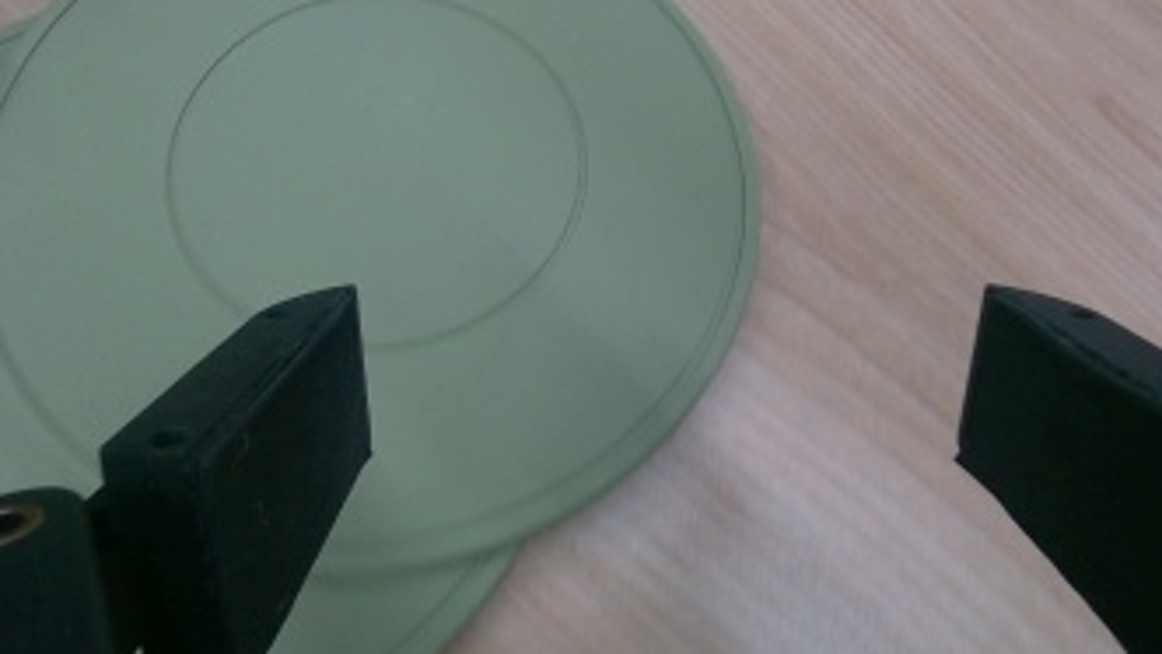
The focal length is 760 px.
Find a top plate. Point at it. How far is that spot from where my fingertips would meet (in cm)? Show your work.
Where the fingertips would meet: at (661, 320), depth ≈ 11.2 cm
Top plate: at (365, 173), depth ≈ 15.6 cm
Ahead = object depth - fingertip depth = 15.6 - 11.2 = 4.4 cm
Right of the fingertips ≈ -5.7 cm
Down from the fingertips ≈ -2.8 cm
Distance = sqrt(ahead^2 + right^2 + down^2) = sqrt(4.4^2 + (-5.7)^2 + (-2.8)^2) = 7.7 cm
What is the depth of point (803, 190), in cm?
18.3
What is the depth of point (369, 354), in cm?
14.4
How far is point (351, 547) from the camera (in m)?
0.135
